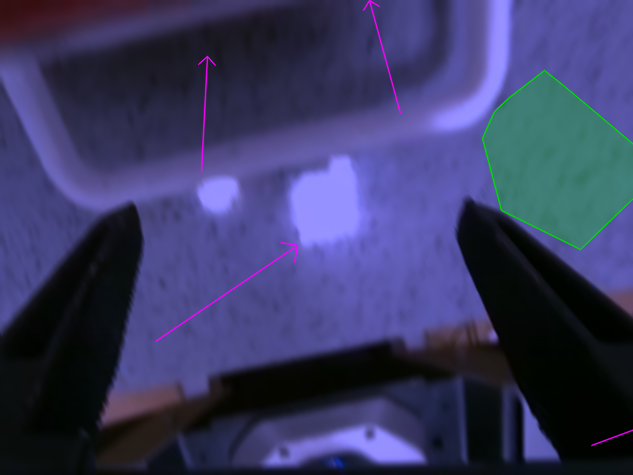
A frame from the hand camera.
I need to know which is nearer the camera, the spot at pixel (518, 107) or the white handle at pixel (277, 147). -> white handle at pixel (277, 147)
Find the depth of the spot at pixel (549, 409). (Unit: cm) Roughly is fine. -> 9
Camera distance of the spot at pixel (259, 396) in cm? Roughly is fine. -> 31
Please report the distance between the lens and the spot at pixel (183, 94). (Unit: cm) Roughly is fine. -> 15
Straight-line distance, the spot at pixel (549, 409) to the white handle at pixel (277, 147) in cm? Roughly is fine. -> 10
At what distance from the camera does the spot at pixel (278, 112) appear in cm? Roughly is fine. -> 16
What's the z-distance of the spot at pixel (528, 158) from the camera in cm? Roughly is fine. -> 19
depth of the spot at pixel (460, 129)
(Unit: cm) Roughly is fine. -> 18
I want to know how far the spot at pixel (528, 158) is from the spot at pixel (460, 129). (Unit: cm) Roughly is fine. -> 3
